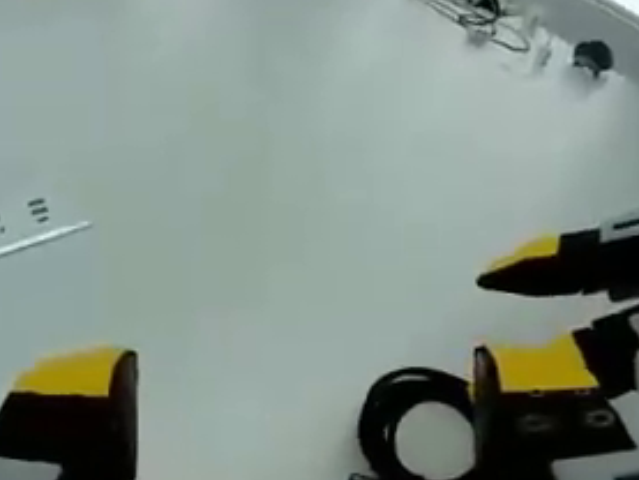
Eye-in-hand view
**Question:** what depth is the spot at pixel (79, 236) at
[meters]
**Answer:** 0.341

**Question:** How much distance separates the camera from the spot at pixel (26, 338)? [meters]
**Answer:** 0.269

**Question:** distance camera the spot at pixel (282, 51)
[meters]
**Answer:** 0.681

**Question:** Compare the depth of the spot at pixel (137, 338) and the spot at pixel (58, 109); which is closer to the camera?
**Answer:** spot at pixel (137, 338)

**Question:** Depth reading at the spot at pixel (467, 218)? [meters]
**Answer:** 0.498

